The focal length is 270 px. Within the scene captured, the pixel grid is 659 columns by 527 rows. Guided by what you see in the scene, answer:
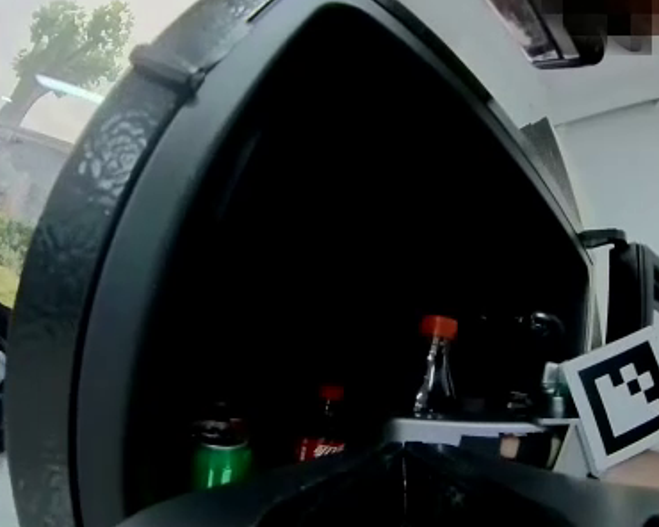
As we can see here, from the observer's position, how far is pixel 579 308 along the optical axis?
19.5cm

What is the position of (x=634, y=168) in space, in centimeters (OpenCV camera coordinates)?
(168.2, -68.8, 94.0)

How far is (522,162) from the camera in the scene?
0.485 ft

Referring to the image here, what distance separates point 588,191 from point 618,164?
27.0cm

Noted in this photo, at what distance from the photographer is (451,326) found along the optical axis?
193 mm

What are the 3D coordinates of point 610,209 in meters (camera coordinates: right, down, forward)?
(1.535, -0.410, 1.030)

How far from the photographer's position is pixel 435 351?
192mm

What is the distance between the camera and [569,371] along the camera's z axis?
10.4cm

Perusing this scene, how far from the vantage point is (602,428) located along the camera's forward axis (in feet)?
0.26

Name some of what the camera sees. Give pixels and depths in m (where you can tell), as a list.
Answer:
- fridge [364,205]
- slender red-capped bottle [437,365]: 0.187 m
- green can [219,453]: 0.168 m
- small red-capped cola bottle [326,433]: 0.271 m
- pale ledge [455,433]

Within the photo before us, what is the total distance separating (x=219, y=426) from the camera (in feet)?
0.67

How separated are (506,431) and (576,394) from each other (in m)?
0.05

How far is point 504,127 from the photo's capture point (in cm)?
14.0
